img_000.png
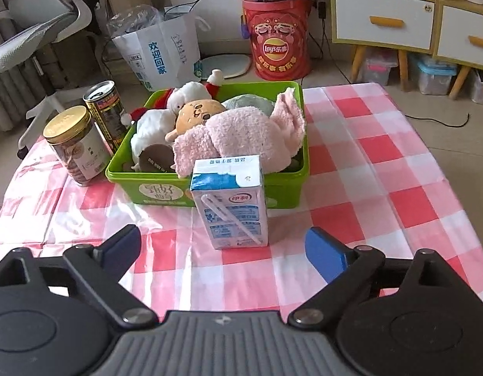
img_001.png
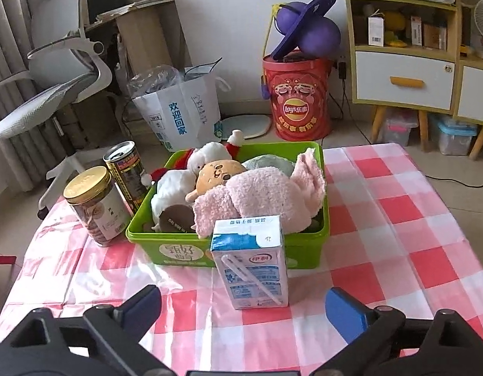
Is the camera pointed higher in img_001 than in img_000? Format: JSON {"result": "yes"}
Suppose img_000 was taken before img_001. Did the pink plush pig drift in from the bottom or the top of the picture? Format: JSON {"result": "the top"}
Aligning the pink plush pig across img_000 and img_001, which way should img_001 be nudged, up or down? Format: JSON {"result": "up"}
